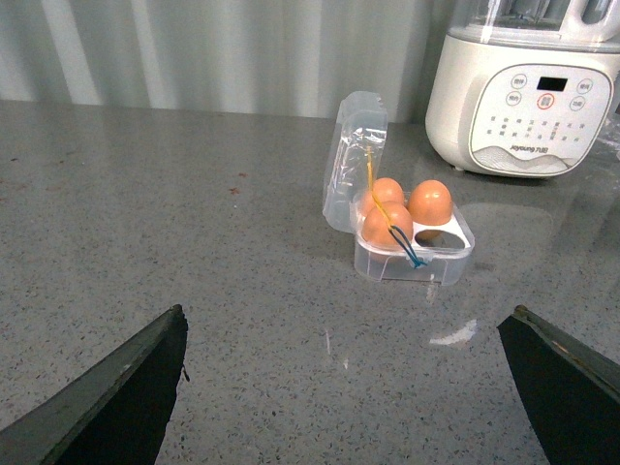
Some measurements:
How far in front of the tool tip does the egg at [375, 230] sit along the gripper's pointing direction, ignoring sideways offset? 7.8 inches in the pointing direction.
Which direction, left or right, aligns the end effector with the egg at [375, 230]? Pretty sure it's right.
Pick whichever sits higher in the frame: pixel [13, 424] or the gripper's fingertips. In the frame, the gripper's fingertips appear higher than pixel [13, 424].
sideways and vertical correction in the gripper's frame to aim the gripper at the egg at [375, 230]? It's 1.8 inches to the right and 3.2 inches down.
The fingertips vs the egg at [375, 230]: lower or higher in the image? In the image, the fingertips appear lower than the egg at [375, 230].
